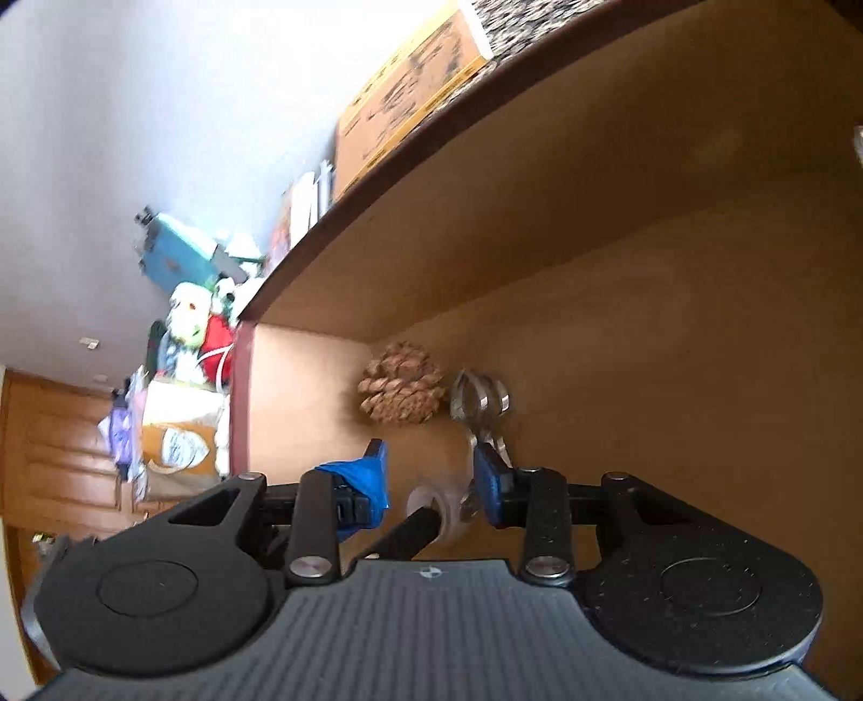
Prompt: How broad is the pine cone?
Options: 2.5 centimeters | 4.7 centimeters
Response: 4.7 centimeters

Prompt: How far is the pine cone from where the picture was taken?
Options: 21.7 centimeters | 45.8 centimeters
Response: 21.7 centimeters

